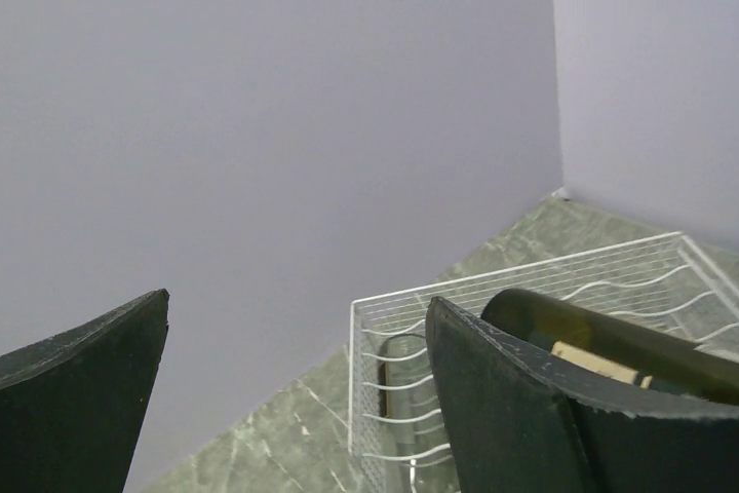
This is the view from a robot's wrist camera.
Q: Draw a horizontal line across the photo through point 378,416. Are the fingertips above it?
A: yes
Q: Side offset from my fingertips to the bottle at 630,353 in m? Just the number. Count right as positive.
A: +0.194
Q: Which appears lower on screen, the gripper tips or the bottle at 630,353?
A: the bottle at 630,353
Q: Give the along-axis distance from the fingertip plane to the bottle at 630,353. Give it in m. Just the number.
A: 0.038
